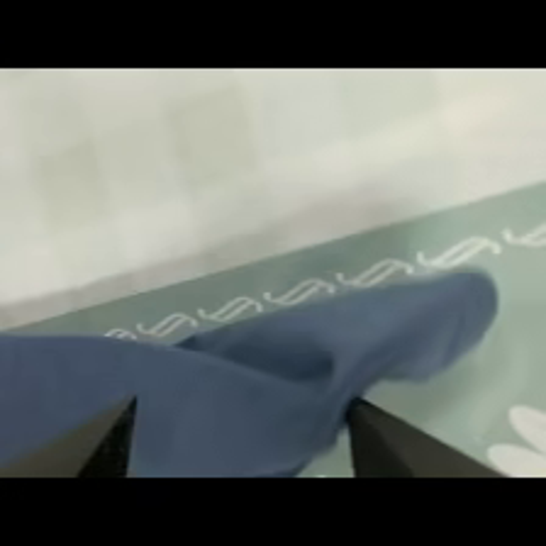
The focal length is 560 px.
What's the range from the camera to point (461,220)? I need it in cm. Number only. 24.2
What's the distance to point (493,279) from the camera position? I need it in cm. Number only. 24.2
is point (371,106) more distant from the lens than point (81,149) No
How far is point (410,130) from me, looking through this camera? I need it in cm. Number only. 24.1
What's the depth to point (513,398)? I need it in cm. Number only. 25.0
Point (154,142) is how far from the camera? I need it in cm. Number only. 27.4
